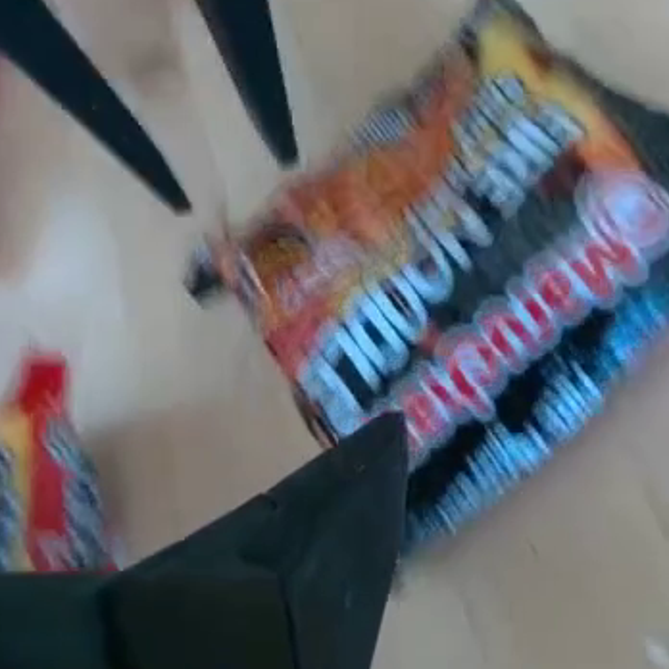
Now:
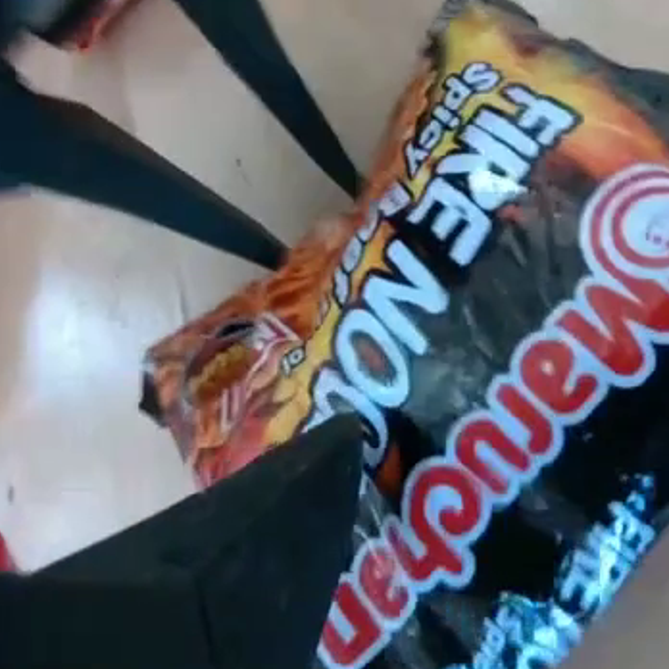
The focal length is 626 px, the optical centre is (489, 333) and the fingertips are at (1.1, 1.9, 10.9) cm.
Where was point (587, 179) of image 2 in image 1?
[590, 176]
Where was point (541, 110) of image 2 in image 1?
[561, 122]
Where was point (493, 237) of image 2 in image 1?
[525, 205]
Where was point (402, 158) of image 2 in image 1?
[452, 136]
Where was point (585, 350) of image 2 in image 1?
[580, 281]
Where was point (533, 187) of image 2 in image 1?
[555, 177]
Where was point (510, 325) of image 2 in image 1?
[531, 259]
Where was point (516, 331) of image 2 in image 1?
[535, 263]
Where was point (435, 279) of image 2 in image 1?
[487, 229]
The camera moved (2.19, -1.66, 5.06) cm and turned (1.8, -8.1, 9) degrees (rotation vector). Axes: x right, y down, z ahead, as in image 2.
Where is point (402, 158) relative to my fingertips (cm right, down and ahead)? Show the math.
Same point in image 1: (452, 136)
Lens distortion: small
Without the rotation = (452, 136) rotated by (-1.8, 8.1, -9) degrees = (512, 159)
Parallax in x = 512 - 402 = 110 px
Pixels from centre = 512 - 489 = 23 px
Depth = (focal length * move right - pixels from centre * move ahead) / parallax = (626 * 2.19 - 23 * 5.06) / 110 = (1370.94 - 116.38) / 110 = 1254.56 / 110 = 11.4 cm
Right of the camera = (x - centre x) * depth / focal length = (402 - 489) * 11.4 / 626 = -1.6 cm
Down from the camera = (y - centre y) * depth / focal length = (158 - 333) * 11.4 / 626 = -3.2 cm
From the fingertips = (right, down, depth) - fingertips = (-1.6, -3.2, 11.4) - (1.1, 1.9, 10.9) = (-2.7, -5.1, 0.5) cm
Between the fingers? no
